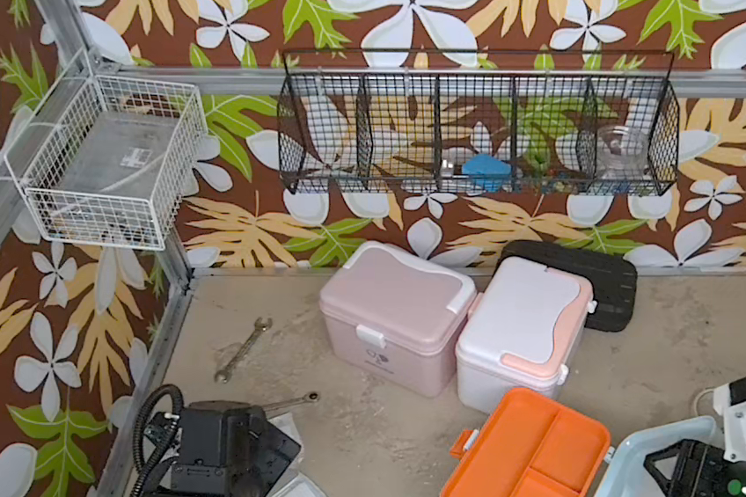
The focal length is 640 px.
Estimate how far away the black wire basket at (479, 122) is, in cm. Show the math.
Actual size ≈ 21.1 cm
Edge pixels: (479, 50), (479, 193)
Size in the image = 193 − 50 = 143 px
Depth = focal length × actual size / size in the image = 640 × 21.1 / 143 = 94.4 cm
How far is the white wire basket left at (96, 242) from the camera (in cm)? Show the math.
Actual size ≈ 16.1 cm
Edge pixels: (29, 237), (164, 247)
Size in the image = √((164 − 29)² + (247 − 237)²) = 135 px
Depth = focal length × actual size / size in the image = 640 × 16.1 / 135 = 76.3 cm
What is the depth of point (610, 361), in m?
1.100
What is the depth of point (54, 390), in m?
0.885
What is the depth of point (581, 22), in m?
0.901
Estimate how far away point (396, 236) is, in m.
1.198
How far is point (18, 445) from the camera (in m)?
0.808
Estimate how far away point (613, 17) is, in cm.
89.4
